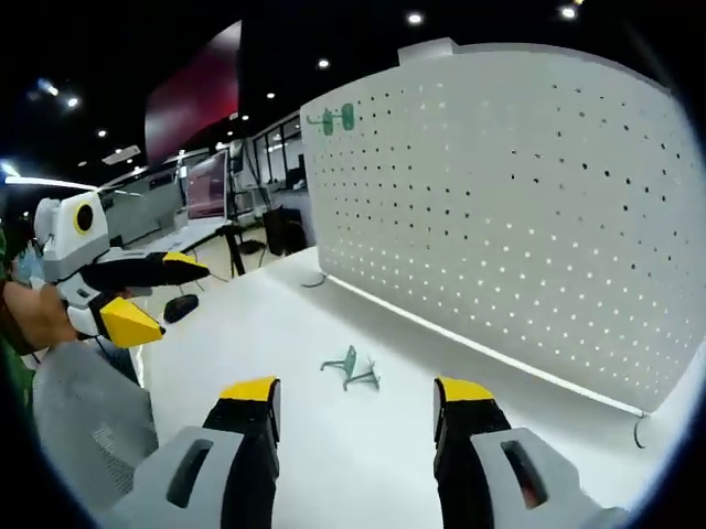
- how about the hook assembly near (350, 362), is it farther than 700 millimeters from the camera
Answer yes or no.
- no
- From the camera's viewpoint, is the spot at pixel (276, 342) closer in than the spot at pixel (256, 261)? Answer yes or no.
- yes
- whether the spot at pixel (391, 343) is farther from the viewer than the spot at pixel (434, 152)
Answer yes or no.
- yes
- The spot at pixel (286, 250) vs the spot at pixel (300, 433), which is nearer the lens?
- The spot at pixel (300, 433) is the nearer one.
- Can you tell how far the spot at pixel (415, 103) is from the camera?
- Somewhere near 215 millimeters.
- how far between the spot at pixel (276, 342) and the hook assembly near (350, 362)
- I get 131 millimeters.
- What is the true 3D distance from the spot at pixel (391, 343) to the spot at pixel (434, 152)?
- It comes to 257 millimeters.
